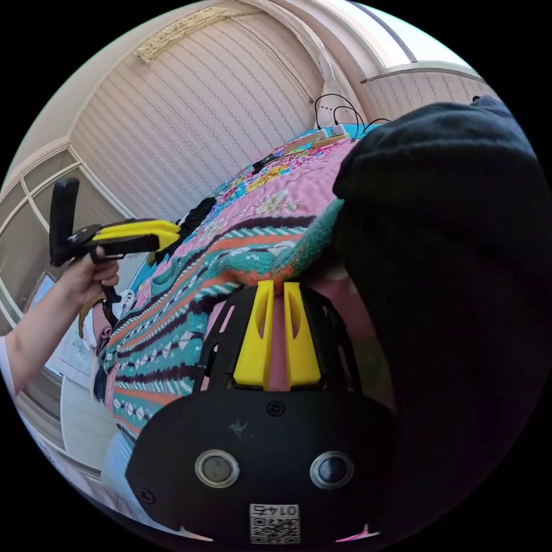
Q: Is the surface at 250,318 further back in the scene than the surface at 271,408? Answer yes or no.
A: yes
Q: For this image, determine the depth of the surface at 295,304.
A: approx. 96mm
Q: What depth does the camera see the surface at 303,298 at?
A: approx. 99mm
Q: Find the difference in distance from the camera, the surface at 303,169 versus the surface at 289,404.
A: approx. 321mm
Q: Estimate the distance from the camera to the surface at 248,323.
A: approx. 83mm
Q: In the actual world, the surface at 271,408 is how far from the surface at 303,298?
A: approx. 66mm
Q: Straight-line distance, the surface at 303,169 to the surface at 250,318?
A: approx. 434mm
